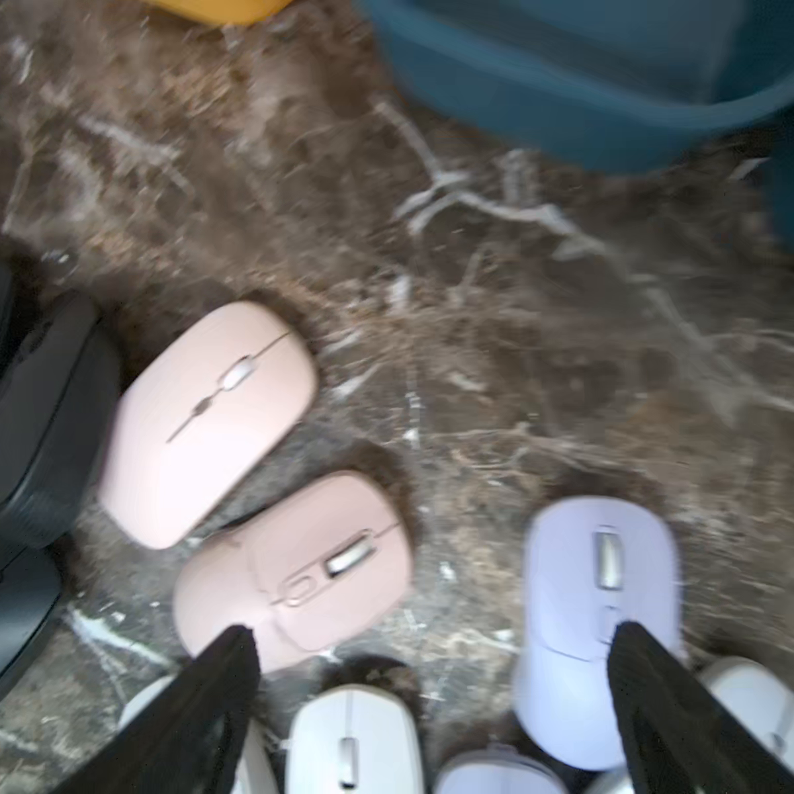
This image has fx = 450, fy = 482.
the white mouse seen at (353, 732) alignment move from the tool axis: Left 1.3 inches, down 4.5 inches
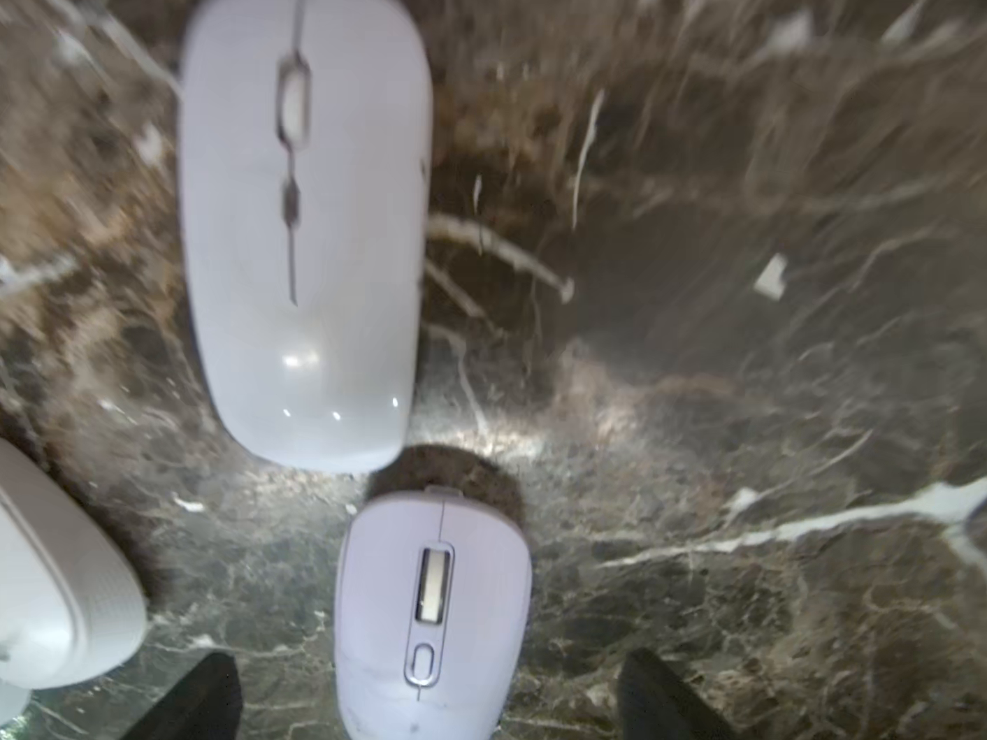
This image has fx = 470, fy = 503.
the white mouse seen at (303, 68) alignment move from the tool axis: Left 1.1 inches, up 4.0 inches
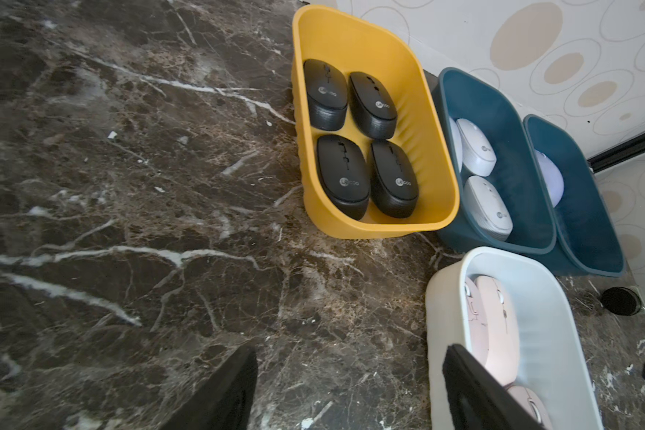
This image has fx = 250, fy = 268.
the white storage box seen at (553, 371) alignment move from the tool axis: Right 8.9 inches, down 6.9 inches
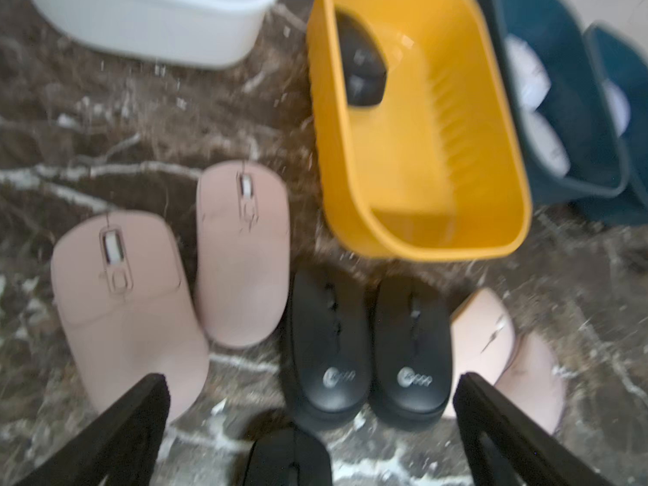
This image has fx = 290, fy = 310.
the matte black oval wireless mouse seen at (289, 459) alignment move from the tool axis: Left 0.5 inches, down 3.8 inches
